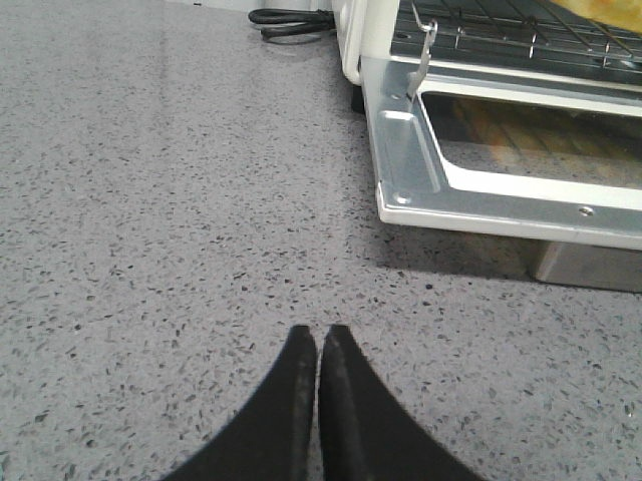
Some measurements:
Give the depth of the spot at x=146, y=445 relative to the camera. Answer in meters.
0.137m.

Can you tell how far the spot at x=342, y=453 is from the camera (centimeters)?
6.7cm.

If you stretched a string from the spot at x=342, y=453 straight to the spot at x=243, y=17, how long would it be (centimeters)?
52.1cm.

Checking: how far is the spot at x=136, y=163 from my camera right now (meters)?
0.256m.

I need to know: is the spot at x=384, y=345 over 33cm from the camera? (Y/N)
N.

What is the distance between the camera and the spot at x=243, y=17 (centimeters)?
52.0cm.

